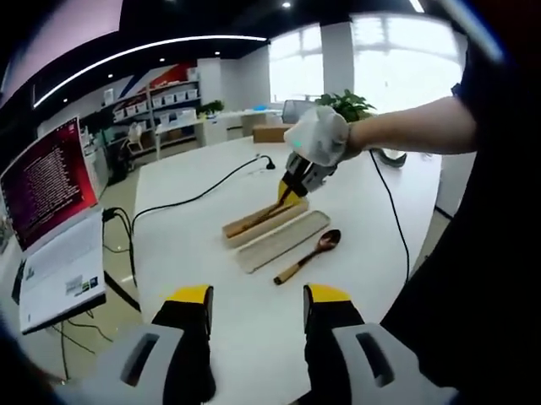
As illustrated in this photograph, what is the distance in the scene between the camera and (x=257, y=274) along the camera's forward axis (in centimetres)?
30.4

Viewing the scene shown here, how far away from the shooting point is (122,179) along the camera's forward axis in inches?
103.07

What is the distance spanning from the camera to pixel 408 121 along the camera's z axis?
0.553 ft

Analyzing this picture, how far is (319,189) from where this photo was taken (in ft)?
1.74

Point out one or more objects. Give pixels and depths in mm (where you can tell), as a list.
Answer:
- wooden spoon (308, 256): 327 mm
- white table (194, 244): 373 mm
- clear case lid (283, 242)
- black cable (203, 192)
- open laptop (50, 229)

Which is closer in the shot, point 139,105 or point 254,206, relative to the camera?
point 254,206

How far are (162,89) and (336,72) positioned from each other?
375.2cm

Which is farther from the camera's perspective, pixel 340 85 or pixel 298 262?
pixel 340 85

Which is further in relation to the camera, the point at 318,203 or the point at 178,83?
the point at 178,83

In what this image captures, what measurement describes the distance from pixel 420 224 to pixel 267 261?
0.43 metres

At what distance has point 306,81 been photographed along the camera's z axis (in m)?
2.84

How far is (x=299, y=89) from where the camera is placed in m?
3.06

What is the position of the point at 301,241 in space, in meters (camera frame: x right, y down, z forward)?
(0.071, 0.077, 0.362)

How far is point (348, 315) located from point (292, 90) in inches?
157.58

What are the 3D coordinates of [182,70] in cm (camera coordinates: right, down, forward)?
(-208.2, -329.8, 309.3)

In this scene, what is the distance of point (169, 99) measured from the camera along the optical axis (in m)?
3.24

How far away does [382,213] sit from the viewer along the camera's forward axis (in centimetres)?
41.8

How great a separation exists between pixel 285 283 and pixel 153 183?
699mm
